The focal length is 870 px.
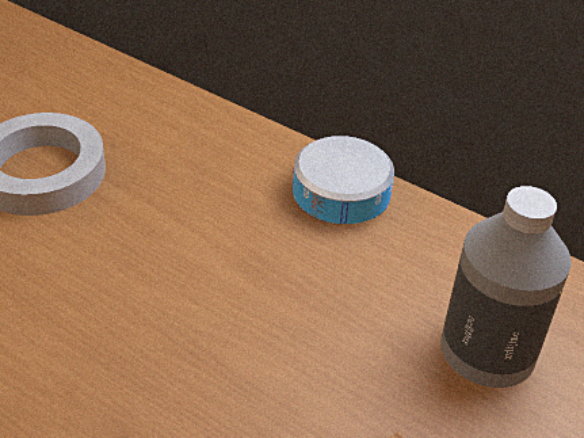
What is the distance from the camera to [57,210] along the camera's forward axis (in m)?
0.733

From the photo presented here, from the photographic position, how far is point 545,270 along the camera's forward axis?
0.557 m

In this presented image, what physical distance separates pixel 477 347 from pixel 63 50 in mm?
554

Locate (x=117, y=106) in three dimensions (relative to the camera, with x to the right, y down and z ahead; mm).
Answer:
(-172, -111, 848)

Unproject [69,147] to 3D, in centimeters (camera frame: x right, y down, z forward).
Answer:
(-20.4, -6.6, 79.1)

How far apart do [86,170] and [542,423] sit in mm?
410

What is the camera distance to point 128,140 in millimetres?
809

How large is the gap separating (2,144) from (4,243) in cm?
11.0

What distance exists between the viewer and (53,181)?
72.6 cm

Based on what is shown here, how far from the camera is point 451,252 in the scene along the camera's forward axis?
2.362 ft

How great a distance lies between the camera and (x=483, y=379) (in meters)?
0.620

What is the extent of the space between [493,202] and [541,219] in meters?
0.428

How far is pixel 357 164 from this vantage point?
742 millimetres

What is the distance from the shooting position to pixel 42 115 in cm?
79.1

